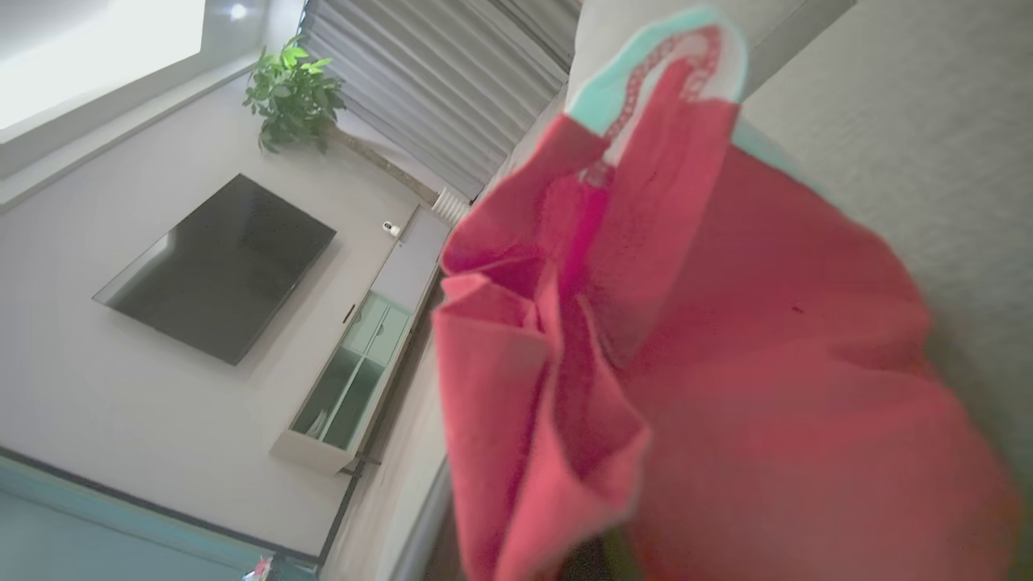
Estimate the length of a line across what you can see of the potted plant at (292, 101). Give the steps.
True size: about 75.2 cm
Endpoints: (270, 151), (310, 62)
Apparent size = sqrt((310 - 270)^2 + (151 - 62)^2) = 98 px
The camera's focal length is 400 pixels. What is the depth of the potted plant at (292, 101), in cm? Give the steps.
Depth = focal length * true size / apparent size = 400 * 75.2 / 98 = 306.9 cm
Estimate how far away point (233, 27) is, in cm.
293.1
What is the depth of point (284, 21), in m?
3.257
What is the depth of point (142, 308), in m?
1.958
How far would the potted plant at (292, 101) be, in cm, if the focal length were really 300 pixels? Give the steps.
Depth = focal length * true size / apparent size = 300 * 75.2 / 98 = 230.2 cm
